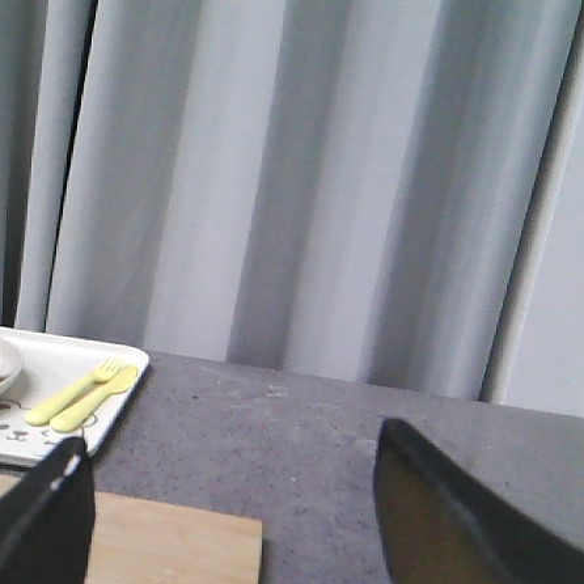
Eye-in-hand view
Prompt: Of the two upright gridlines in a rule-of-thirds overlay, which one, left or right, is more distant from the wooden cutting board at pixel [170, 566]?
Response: Right.

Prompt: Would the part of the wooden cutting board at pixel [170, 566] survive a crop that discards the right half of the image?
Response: Yes.

